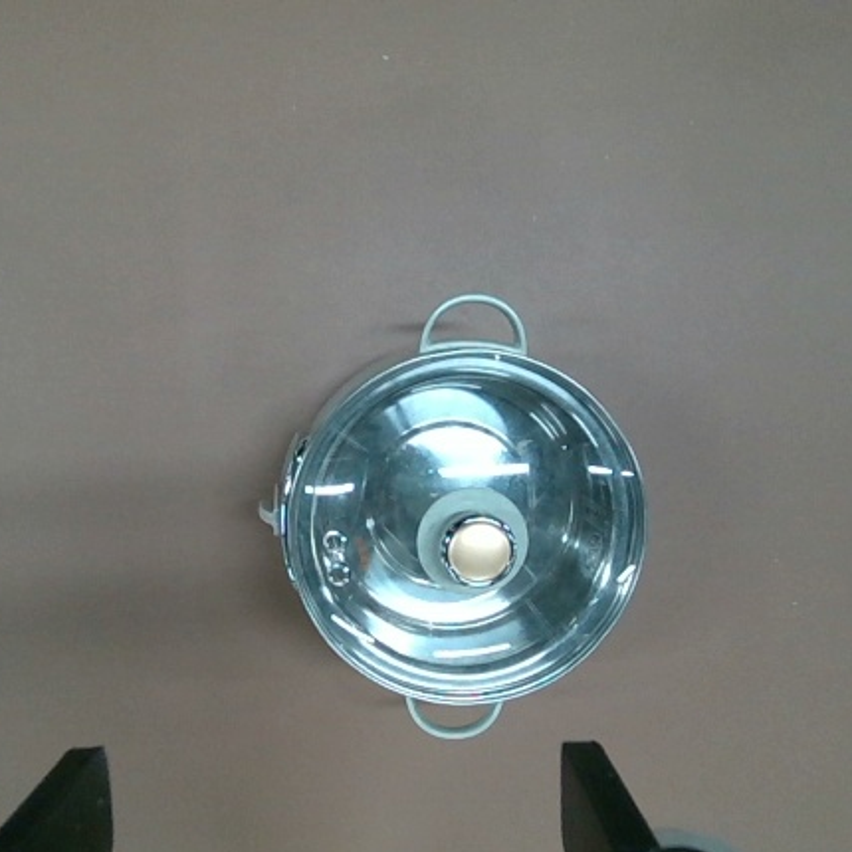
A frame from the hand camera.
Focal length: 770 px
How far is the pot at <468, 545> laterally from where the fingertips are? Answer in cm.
right: 6.6cm

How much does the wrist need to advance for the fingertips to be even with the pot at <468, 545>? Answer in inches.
roughly 12.8in

